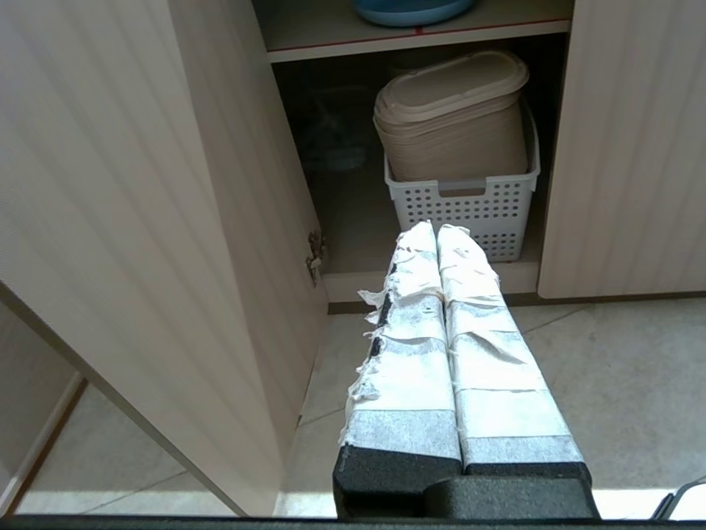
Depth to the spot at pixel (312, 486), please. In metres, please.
0.743 m

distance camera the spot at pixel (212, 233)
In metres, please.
0.541 m

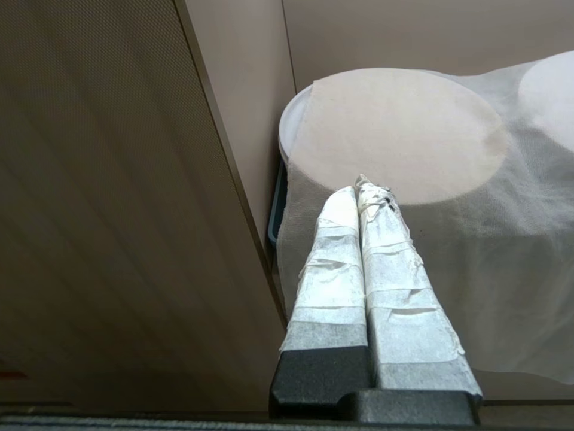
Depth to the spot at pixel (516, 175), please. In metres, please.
0.347 m

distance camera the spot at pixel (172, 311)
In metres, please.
0.440 m

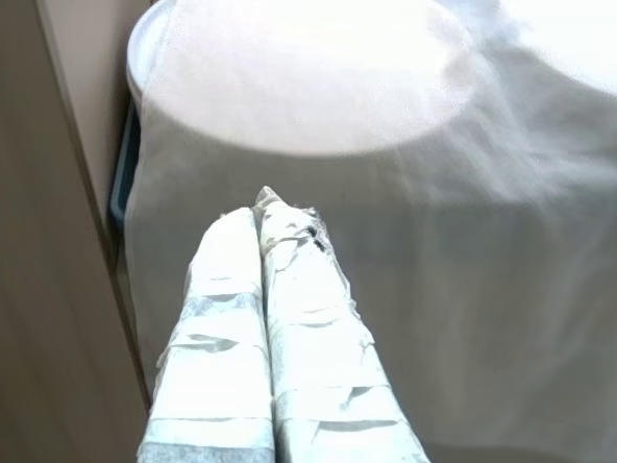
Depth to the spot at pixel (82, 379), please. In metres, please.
0.484 m

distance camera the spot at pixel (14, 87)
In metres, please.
0.313 m

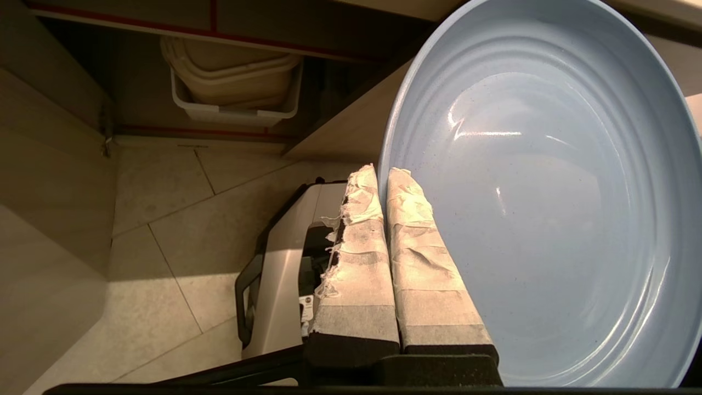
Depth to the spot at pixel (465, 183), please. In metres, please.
0.157 m

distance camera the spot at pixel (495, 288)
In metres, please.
0.157 m

